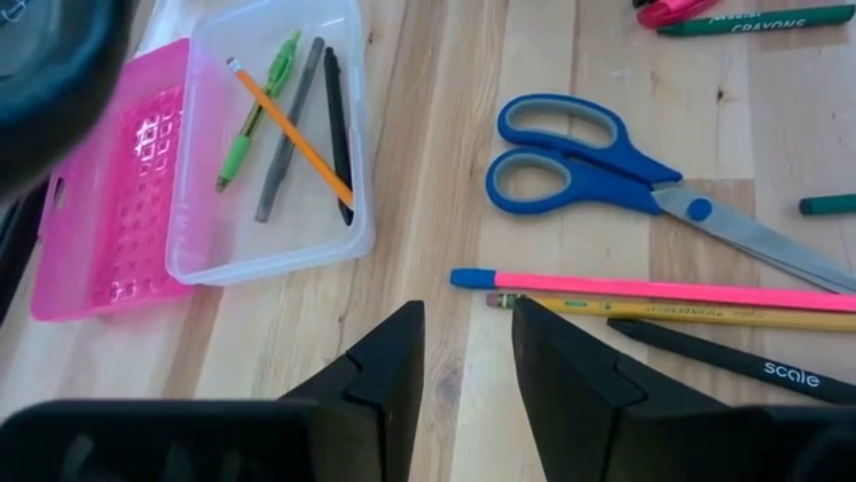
Shifting the pink pencil @ 669,288 which way, right or left in the camera view, would widen the horizontal gap between it and the green pen @ 236,157?
right
If the camera moved only as far as the pink pencil @ 669,288 is away, would it still fall short of the green pen @ 236,157?
yes
If this photo were mirrored horizontally, on which side of the orange pencil @ 286,133 would the gripper appear, left or right?
left
Reading this image like a line of Arabic text, which would you reach first, the pink pencil @ 669,288 or the orange pencil @ 286,133?
the pink pencil
If a grayscale depth render shows close things white and distant things black, which would be whiter, the pink pencil @ 669,288 or the orange pencil @ 286,133?
the pink pencil
